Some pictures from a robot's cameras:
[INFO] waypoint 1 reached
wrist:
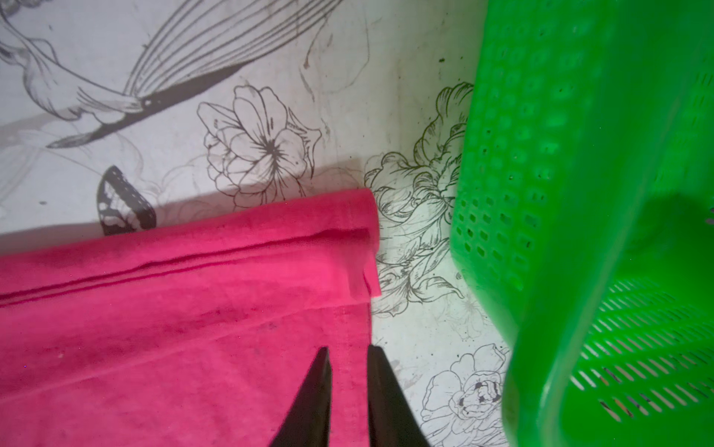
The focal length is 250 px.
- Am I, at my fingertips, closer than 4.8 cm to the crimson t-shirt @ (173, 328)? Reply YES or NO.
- NO
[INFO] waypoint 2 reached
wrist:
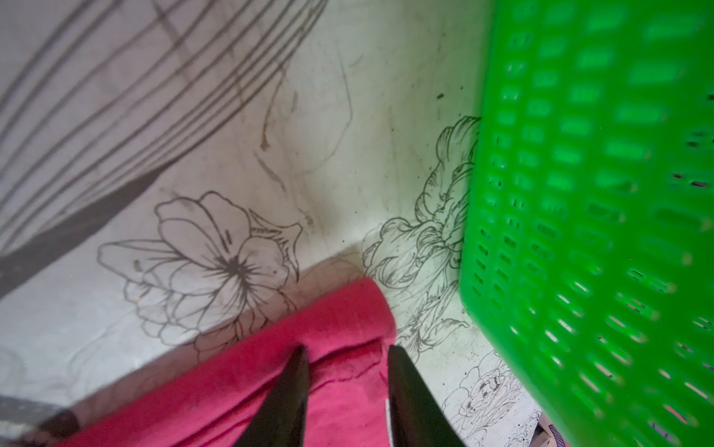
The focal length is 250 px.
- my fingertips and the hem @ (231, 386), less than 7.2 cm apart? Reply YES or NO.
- YES
